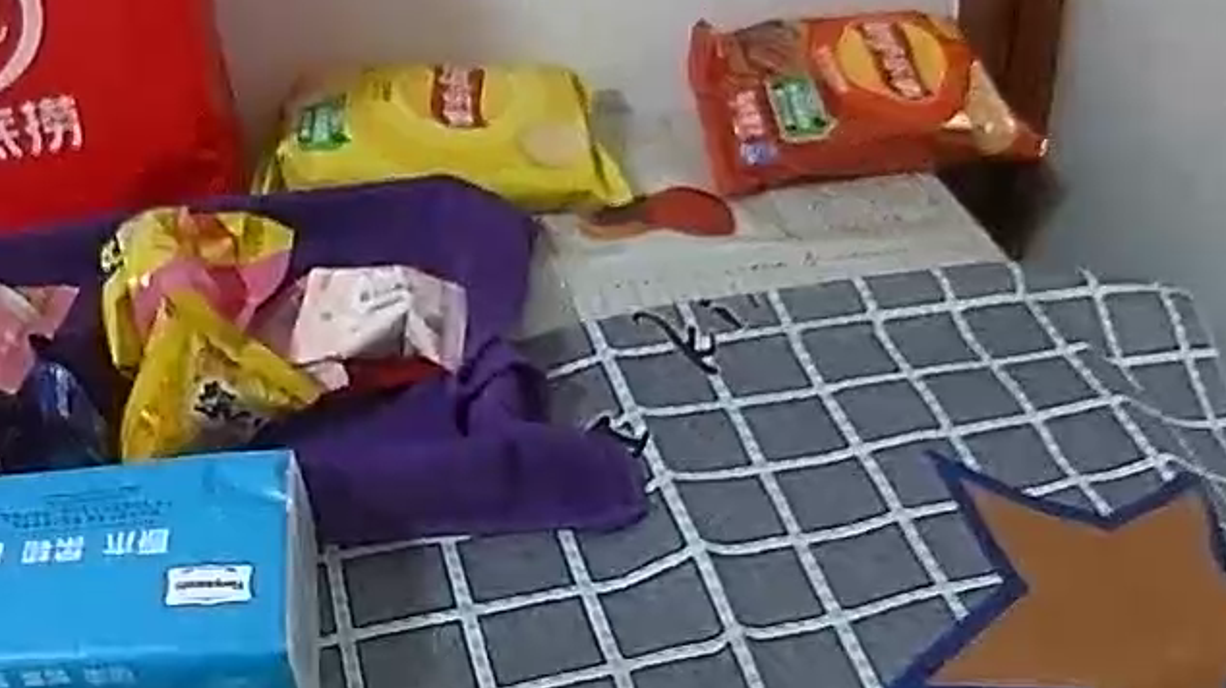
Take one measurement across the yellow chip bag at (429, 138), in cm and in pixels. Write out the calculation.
Physical size ≈ 16.4 cm
Edge pixels: (279, 138), (596, 138)
Size in the image = 596 - 279 = 317 px
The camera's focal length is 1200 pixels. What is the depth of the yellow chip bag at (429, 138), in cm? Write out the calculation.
Distance from the camera = focal length · physical size / size in the image = 1200 · 16.4 / 317 = 62.1 cm
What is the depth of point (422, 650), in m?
0.399
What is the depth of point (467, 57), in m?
0.674
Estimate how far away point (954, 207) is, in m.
0.604
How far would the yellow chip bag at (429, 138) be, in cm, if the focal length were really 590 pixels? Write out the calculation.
Distance from the camera = focal length · physical size / size in the image = 590 · 16.4 / 317 = 30.5 cm
